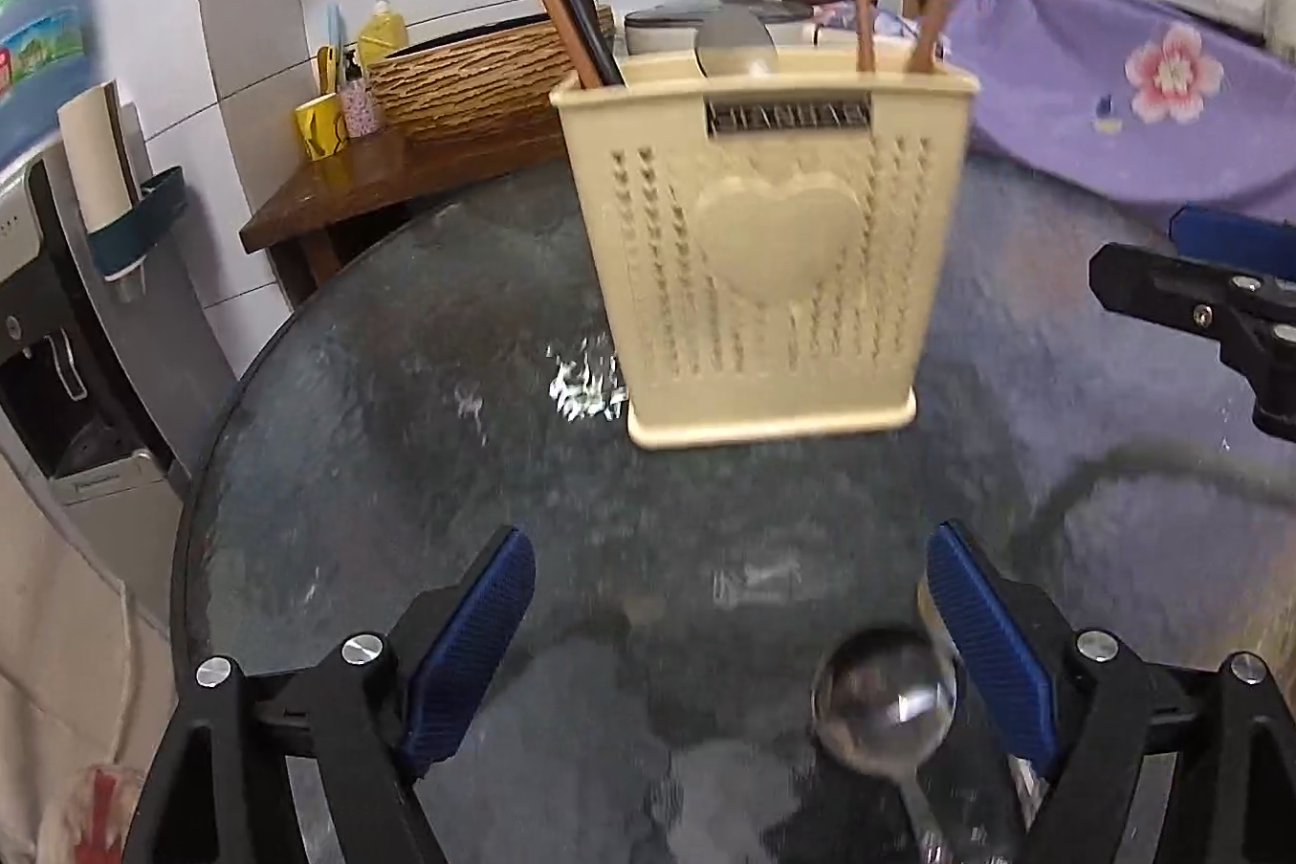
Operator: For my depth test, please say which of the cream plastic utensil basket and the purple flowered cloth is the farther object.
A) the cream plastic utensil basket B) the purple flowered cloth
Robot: B) the purple flowered cloth
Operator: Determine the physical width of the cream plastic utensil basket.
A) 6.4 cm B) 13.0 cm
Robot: B) 13.0 cm
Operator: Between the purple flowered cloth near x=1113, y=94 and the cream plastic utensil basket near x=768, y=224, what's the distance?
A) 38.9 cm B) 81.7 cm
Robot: B) 81.7 cm
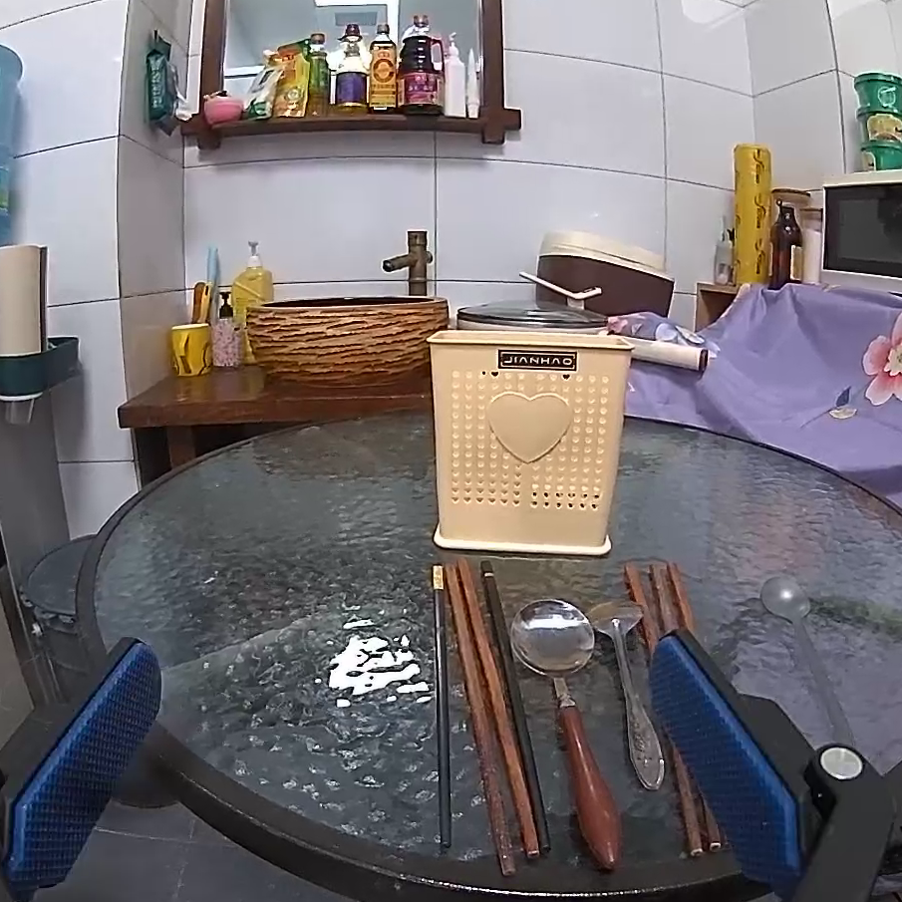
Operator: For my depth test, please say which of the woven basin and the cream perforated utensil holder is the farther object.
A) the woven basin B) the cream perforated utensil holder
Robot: A) the woven basin
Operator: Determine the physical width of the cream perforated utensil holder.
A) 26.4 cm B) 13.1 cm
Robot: B) 13.1 cm
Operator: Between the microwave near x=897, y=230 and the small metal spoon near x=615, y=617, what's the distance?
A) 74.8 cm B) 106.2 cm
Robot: B) 106.2 cm
